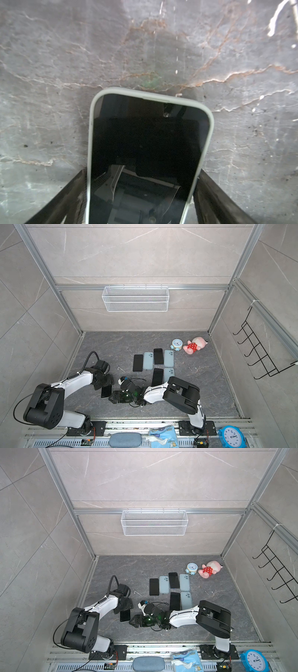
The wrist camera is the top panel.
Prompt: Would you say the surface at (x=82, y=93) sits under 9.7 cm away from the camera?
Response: Yes.

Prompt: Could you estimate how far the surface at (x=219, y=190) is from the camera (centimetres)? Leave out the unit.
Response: 6.9

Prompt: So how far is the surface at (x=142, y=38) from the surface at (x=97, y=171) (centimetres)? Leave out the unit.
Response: 8.4

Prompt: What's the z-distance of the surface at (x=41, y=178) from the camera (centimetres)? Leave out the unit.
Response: 9.0

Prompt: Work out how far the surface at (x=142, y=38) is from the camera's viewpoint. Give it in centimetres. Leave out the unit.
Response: 7.2

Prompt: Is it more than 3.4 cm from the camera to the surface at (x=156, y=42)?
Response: Yes.

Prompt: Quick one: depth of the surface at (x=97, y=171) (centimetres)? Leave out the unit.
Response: 8.3

